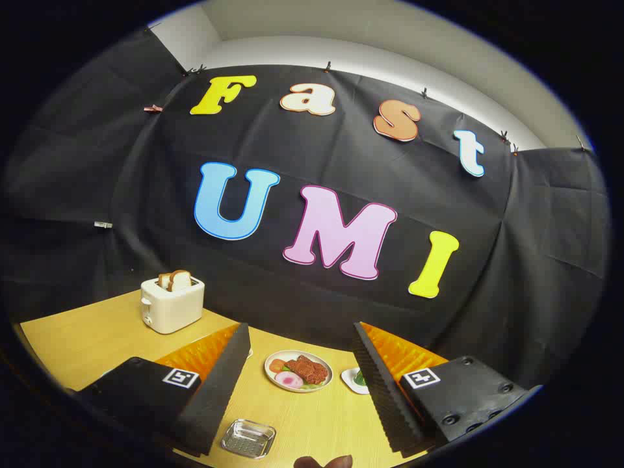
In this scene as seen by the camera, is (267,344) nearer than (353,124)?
Yes

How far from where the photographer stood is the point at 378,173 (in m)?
0.696

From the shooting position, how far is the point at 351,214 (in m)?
0.700

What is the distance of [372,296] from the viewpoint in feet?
2.302

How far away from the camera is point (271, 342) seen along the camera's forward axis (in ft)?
2.068

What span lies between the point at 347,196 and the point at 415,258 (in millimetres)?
358

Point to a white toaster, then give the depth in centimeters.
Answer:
[171, 304], 46.9 centimeters

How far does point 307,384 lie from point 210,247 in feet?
2.044

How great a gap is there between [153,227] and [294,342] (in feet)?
2.639

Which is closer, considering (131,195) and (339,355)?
(339,355)

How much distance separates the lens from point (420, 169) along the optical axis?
694 millimetres

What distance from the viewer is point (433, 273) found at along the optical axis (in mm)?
699

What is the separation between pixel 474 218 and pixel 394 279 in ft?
1.545

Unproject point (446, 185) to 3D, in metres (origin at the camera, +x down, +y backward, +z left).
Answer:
(-0.224, -0.691, -0.542)

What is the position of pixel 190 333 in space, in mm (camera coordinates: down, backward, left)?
(374, -524, 398)

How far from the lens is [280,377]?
1.402ft

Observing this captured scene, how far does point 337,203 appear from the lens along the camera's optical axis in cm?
69.7

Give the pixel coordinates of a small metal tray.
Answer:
(248, 439)
